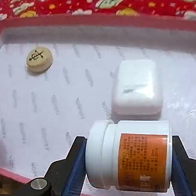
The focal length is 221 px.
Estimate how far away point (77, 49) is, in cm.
24.5
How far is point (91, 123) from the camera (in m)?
0.19
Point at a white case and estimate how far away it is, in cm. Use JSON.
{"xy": [137, 90], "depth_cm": 18.3}
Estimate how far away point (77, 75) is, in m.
0.23
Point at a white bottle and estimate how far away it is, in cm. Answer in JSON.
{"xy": [130, 155], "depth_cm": 10.1}
